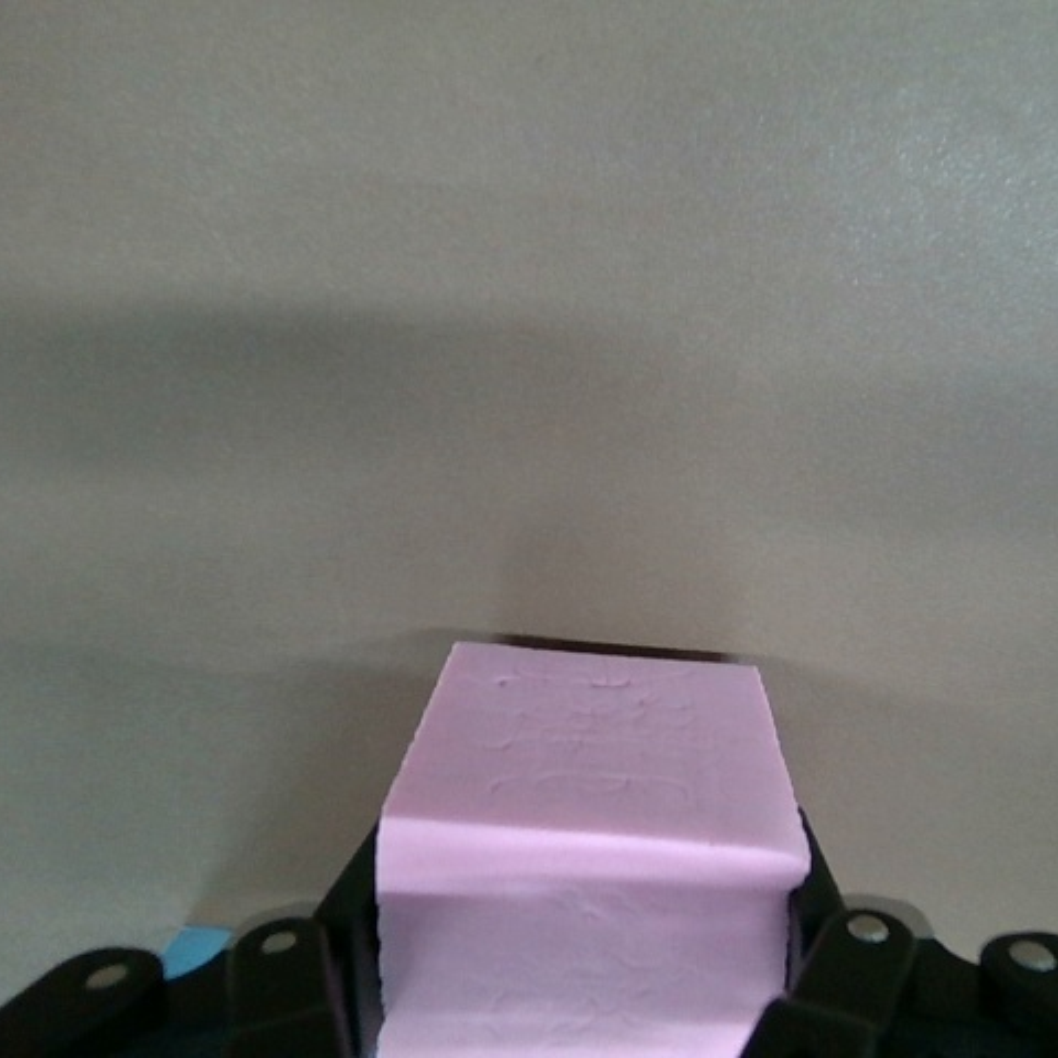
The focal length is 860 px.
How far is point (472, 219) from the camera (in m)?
0.161
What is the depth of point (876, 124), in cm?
15.6
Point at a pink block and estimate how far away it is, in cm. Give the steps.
Pixel: (591, 838)
Opposite edges: (378, 850), (805, 850)
Span in pixels = 805 - 378 = 427 px
Physical span ≈ 6.0 cm
Distance = focal length × physical span / span in pixels = 860 × 6.0 / 427 = 12.1 cm
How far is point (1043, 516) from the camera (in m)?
0.176
